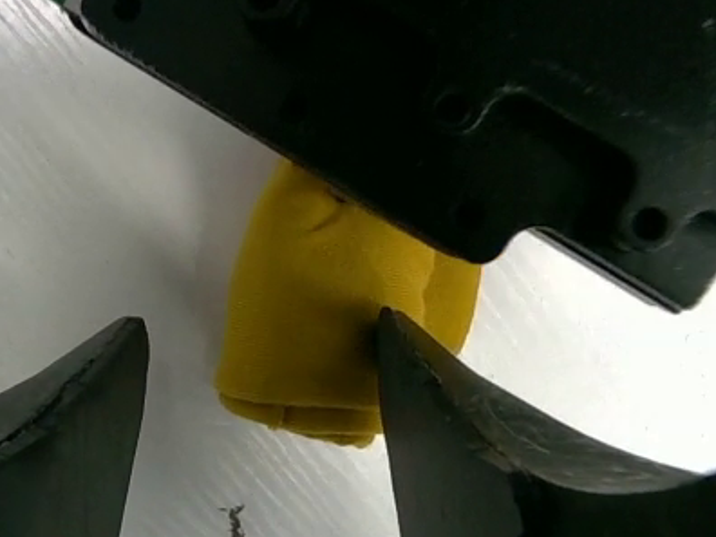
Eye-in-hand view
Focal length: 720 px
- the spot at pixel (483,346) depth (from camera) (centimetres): 20.4
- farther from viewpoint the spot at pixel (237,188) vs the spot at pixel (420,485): spot at pixel (237,188)
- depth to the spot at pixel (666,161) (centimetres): 6.9
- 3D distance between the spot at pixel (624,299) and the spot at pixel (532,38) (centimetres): 16.8
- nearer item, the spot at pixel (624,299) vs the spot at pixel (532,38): spot at pixel (532,38)
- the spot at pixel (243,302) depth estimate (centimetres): 15.6
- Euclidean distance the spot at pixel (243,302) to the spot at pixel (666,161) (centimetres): 10.3
